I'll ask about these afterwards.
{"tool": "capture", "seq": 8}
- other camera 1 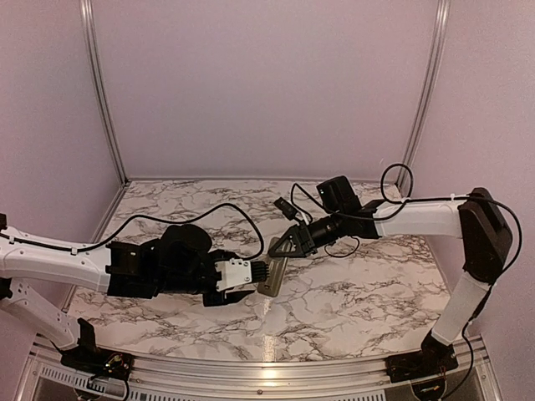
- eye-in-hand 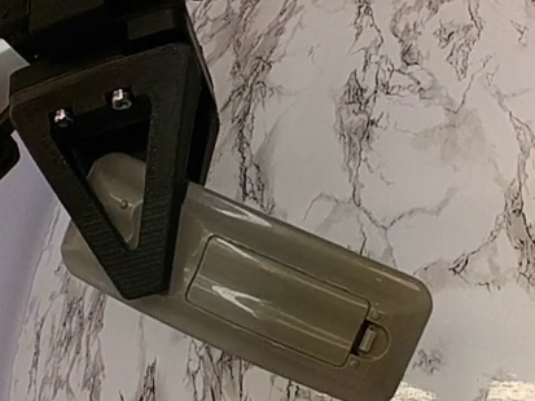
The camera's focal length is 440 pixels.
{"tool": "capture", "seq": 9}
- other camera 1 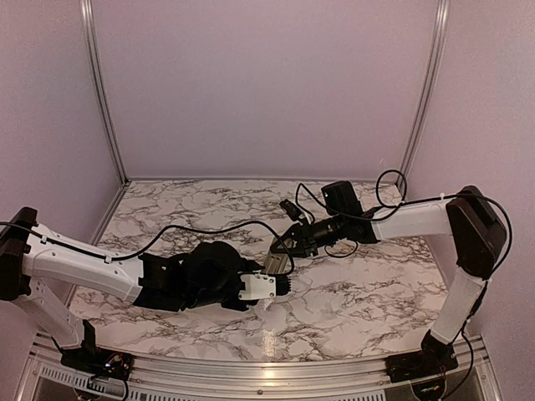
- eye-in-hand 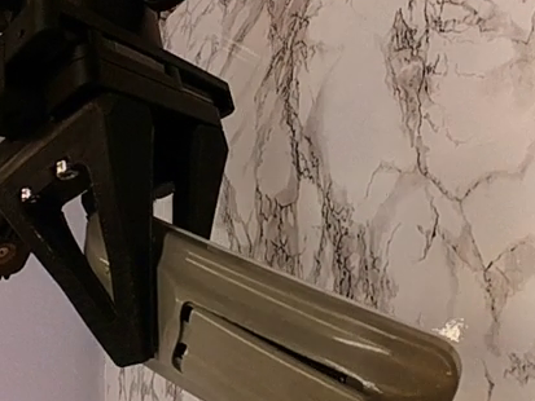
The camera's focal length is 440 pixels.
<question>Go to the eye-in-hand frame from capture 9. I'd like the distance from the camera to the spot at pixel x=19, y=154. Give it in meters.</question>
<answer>0.128 meters</answer>
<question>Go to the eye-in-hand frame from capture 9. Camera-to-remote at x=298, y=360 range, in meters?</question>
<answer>0.107 meters</answer>
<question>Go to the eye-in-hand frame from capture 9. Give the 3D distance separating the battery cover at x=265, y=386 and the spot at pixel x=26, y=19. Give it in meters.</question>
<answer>0.120 meters</answer>
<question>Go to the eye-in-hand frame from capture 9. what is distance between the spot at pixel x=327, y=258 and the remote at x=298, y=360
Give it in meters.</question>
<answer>0.180 meters</answer>
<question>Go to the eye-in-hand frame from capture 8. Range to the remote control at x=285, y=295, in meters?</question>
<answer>0.136 meters</answer>
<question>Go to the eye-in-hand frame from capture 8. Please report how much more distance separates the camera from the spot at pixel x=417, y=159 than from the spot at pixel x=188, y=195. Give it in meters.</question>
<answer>0.145 meters</answer>
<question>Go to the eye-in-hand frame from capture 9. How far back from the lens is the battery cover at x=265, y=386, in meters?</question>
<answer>0.110 meters</answer>
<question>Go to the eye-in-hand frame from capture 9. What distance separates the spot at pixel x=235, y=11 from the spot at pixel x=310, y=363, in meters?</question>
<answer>0.491 meters</answer>
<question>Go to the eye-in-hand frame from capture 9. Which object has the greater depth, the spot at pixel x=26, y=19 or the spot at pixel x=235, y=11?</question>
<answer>The spot at pixel x=235, y=11</answer>
